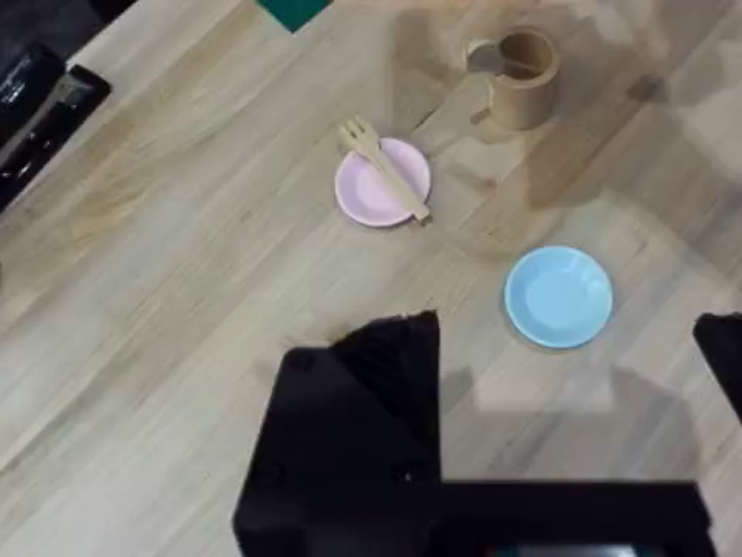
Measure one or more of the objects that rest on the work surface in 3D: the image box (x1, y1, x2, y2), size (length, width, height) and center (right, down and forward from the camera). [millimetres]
1. brown cup: [468, 26, 561, 130], [66, 64, 58], [119, -156, 447] mm

